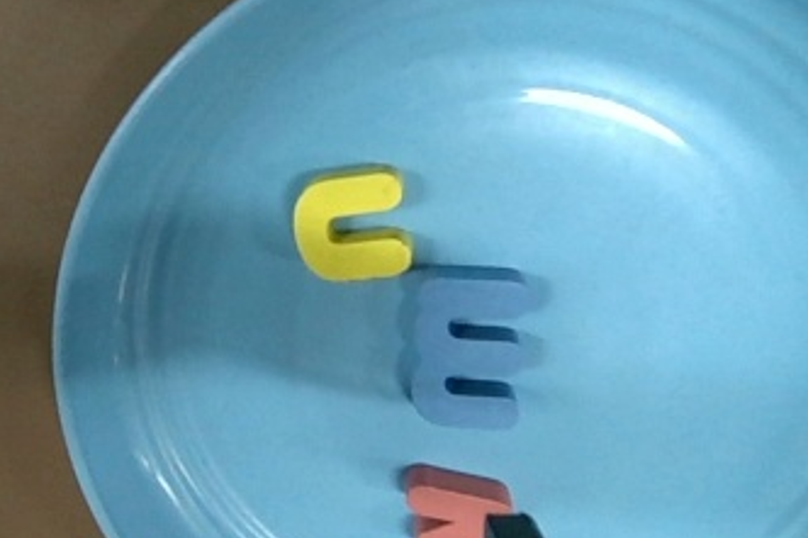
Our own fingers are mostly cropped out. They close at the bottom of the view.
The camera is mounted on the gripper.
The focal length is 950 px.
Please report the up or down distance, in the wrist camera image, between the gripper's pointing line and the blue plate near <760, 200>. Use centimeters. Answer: Up: 5.3 cm
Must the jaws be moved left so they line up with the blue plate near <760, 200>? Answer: No
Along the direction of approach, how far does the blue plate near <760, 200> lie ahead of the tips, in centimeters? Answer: Around 3.7 cm
